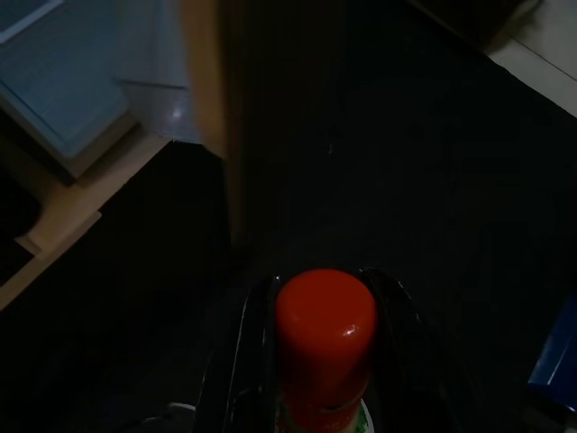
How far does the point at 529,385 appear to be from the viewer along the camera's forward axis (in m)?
0.39

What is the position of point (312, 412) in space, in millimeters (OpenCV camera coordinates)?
(6, 49, 89)

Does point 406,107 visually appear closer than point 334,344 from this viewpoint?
No

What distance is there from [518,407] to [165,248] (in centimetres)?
41.3

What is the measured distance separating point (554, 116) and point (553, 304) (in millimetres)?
272

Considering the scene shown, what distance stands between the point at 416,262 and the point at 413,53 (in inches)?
11.82

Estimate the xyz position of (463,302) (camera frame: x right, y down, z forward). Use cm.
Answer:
(20.0, 10.2, 40.9)

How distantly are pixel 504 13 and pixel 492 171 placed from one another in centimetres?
21.4

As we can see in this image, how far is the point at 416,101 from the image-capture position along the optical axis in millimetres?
491

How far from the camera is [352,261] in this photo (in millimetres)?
407

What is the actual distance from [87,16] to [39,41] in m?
0.05

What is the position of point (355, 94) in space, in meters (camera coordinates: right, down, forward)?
(0.090, -0.155, 0.478)

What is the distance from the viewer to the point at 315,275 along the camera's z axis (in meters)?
0.09

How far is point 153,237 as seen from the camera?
389 millimetres

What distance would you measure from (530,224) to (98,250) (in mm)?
510

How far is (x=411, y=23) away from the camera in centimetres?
53.0

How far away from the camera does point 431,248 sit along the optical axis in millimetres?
425

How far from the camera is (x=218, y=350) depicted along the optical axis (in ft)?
0.23

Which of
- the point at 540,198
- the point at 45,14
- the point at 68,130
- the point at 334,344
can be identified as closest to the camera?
the point at 334,344

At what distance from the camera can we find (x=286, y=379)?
84mm

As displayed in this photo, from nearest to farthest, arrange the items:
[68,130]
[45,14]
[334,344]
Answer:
[334,344] < [45,14] < [68,130]

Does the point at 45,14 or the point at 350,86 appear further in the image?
the point at 350,86

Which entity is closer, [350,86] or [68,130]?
[68,130]
